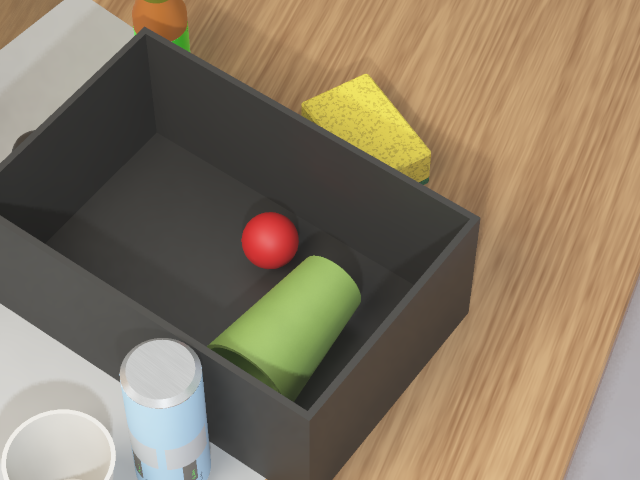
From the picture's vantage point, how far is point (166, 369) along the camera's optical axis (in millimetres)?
1163

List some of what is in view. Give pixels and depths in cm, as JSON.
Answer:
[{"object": "can", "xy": [166, 411], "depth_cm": 115.5}, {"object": "cup", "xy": [291, 326], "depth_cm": 125.9}]

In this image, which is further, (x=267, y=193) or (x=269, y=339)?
(x=267, y=193)

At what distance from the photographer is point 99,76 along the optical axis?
4.347 ft

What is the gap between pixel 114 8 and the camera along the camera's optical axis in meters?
1.526

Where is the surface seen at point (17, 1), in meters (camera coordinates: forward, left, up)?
(2.222, 0.371, 0.293)

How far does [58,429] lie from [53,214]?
20.9 centimetres

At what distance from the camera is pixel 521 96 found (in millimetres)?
1471

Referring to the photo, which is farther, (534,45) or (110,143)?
(534,45)

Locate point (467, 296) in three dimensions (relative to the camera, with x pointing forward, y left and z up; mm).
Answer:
(1324, -108, -41)

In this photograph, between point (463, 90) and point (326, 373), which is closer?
point (326, 373)

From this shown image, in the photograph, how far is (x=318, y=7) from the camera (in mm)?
1528

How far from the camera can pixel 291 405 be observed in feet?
3.819

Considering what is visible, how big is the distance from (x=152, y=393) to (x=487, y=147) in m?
0.412

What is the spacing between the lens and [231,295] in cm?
135.4

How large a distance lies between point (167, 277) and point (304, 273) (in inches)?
5.00

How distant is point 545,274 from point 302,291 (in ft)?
0.674

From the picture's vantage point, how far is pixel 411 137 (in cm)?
139.6
